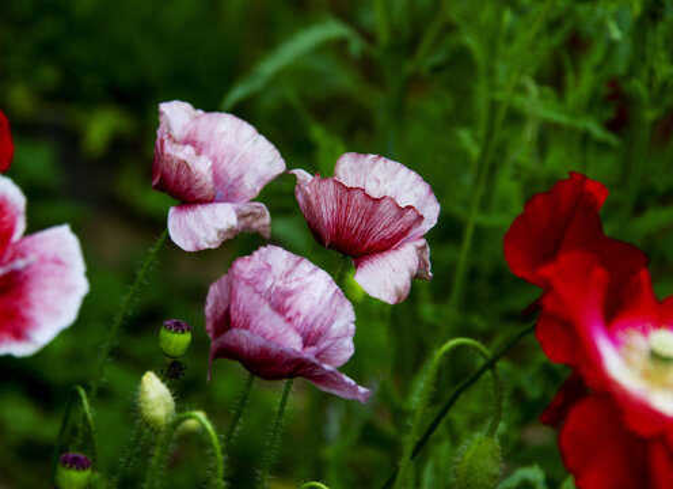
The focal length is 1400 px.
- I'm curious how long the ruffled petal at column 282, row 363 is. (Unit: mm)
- approx. 52mm
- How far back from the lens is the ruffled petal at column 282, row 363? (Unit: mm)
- approx. 452mm
